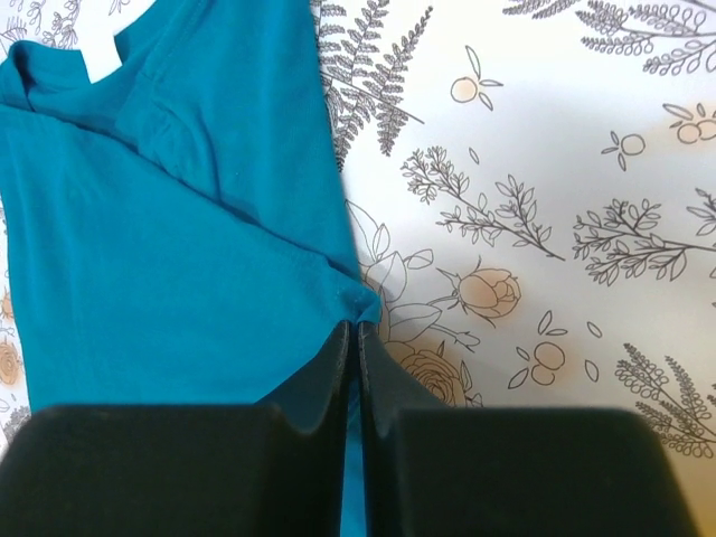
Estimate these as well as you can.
Guess how far point (x=314, y=406) is from the lens. Report lengths in m. A rough figure will do. Leave out the unit. -> 0.08
how far is point (x=413, y=60) from point (x=163, y=331) in real life
Report lengths in m. A rough figure will do. Leave out the unit. -> 0.15
Which is the closer of the two, point (x=329, y=156) or point (x=163, y=331)? -> point (x=329, y=156)
In this image, which is closer: point (x=218, y=122) or point (x=5, y=412)? -> point (x=218, y=122)
please estimate depth for point (x=243, y=180)
Report lengths in m. A rough figure will do. Leave out the unit. -> 0.18
0.09 m — is point (x=413, y=60) closer than that to the camera? -> No.
